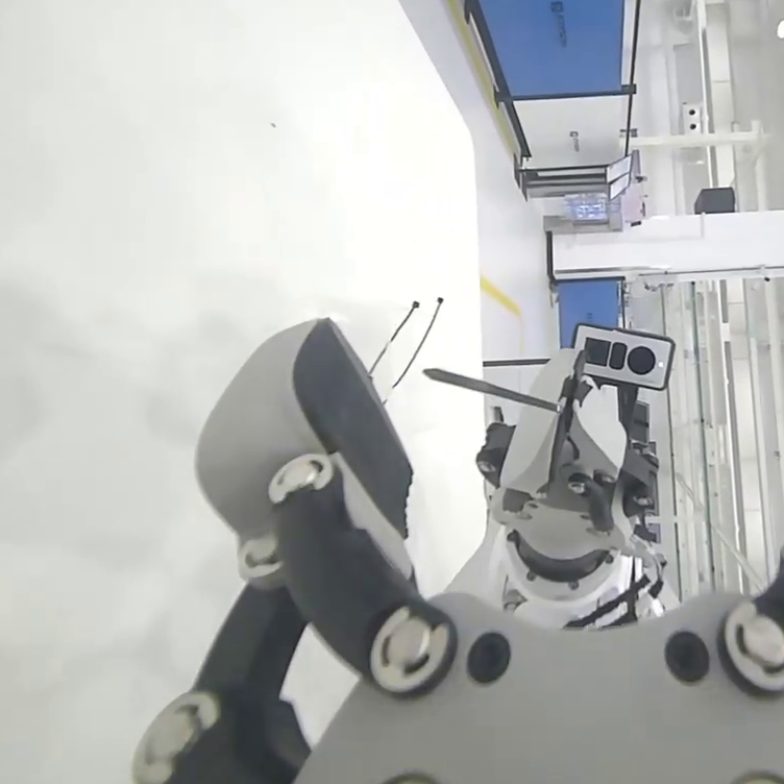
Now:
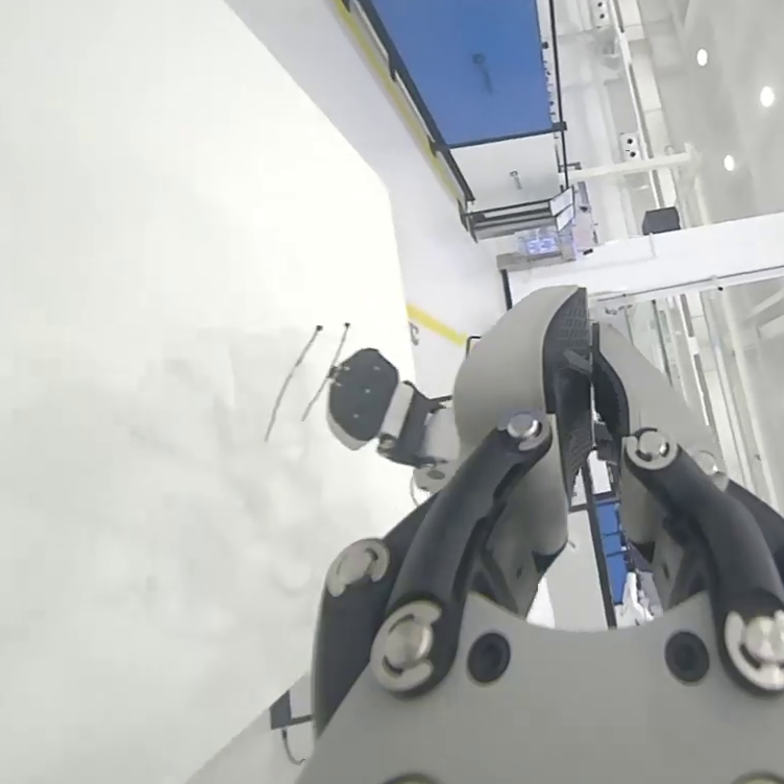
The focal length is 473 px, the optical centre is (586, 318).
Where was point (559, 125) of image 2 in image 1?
[628, 88]
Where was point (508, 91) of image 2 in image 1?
[582, 45]
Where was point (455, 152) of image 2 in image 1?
[518, 105]
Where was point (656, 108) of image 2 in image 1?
[724, 80]
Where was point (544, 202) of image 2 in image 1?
[600, 168]
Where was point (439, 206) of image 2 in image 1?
[496, 160]
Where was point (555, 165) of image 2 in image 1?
[617, 129]
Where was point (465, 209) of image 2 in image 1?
[520, 164]
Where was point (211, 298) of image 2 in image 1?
[317, 264]
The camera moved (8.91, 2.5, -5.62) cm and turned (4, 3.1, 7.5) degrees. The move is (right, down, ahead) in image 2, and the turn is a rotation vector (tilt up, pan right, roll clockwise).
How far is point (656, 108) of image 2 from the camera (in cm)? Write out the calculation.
In image 1: (724, 80)
Lens distortion: small
Corrected for the turn = (724, 80) rotated by (-4, -3.1, -7.5) degrees = (664, 109)
Disparity in x = 664 − 656 = 8 px, too small to triangulate
Estimated depth ≈ 543.5 cm
